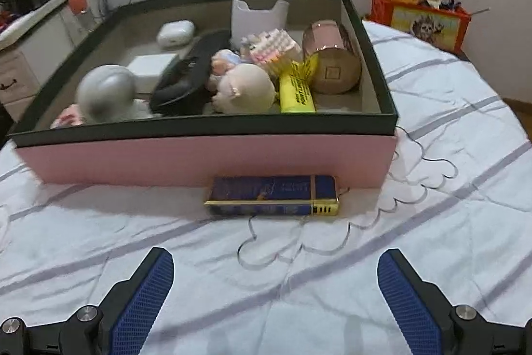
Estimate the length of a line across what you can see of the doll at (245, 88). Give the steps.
Physical span ~ 4.0 cm
Edges: (217, 89), (274, 87)
Span in the image = sqrt((274 - 217)**2 + (89 - 87)**2) = 57 px
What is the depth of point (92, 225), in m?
0.181
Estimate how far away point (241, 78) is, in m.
0.188
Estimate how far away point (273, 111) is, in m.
0.228
